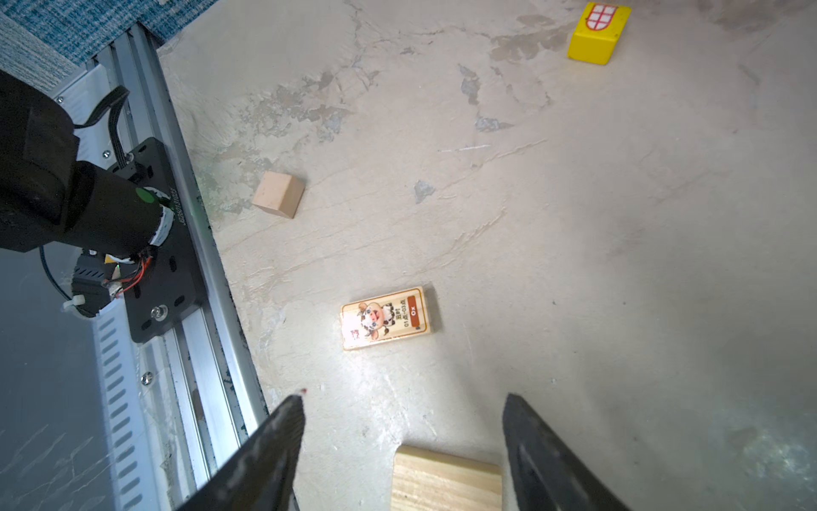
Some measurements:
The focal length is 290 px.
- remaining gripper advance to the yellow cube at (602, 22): 18.2 centimetres
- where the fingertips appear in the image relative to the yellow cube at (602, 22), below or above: below
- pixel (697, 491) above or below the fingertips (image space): below
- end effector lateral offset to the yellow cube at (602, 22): 14.1 centimetres right
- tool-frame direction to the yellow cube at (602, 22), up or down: up
